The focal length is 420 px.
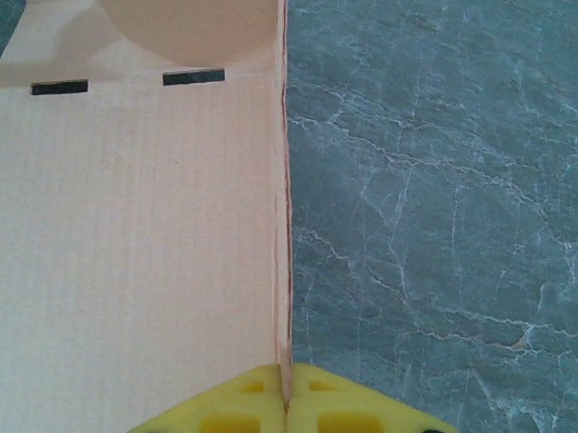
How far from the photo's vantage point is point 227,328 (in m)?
0.120

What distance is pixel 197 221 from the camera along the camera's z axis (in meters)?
0.130

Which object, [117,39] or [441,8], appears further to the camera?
[441,8]

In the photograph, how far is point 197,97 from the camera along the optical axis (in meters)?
0.146

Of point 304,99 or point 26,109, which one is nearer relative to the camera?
point 26,109

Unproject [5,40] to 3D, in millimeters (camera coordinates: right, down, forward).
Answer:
(-112, -70, 166)

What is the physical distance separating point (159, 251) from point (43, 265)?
0.116ft

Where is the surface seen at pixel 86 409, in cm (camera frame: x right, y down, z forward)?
(-5.6, 5.4, 11.5)

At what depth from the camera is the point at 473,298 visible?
163 millimetres

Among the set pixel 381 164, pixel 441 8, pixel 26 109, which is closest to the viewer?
pixel 26 109

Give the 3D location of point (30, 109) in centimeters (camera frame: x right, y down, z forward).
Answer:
(-8.9, -3.7, 14.5)

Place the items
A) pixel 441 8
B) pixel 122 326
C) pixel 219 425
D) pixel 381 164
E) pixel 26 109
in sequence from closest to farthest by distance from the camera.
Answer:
1. pixel 219 425
2. pixel 122 326
3. pixel 26 109
4. pixel 381 164
5. pixel 441 8

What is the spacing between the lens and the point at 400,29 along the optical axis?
21.0cm

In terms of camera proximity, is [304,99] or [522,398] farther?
[304,99]

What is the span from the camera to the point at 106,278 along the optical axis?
0.413 ft

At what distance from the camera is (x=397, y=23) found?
0.211 meters

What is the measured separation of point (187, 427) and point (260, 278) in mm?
61

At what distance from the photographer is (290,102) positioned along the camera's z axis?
0.594ft

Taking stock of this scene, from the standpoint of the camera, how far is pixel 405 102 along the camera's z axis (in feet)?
0.634

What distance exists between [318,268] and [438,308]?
1.90 inches

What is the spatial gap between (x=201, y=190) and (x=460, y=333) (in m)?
0.108

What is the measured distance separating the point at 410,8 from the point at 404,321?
159 millimetres

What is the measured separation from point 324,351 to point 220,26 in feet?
0.385
